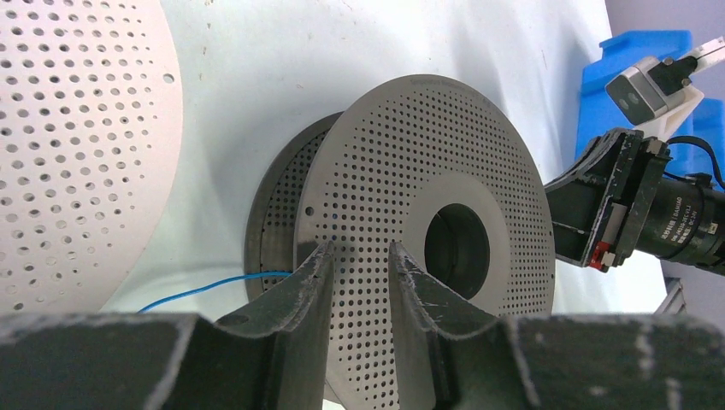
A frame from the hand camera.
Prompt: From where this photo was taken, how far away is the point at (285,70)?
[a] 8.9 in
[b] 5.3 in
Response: [a]

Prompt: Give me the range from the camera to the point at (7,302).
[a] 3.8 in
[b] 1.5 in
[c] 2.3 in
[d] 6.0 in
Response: [a]

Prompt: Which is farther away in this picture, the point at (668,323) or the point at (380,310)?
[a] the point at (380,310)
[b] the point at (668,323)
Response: [a]

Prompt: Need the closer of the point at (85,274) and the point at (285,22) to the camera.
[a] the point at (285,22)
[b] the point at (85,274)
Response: [b]

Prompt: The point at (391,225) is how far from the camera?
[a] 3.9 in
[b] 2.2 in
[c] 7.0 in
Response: [c]

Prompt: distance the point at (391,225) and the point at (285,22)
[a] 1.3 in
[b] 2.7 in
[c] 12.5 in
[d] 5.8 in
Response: [d]

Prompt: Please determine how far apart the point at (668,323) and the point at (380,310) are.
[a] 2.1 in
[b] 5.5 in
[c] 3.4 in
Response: [b]

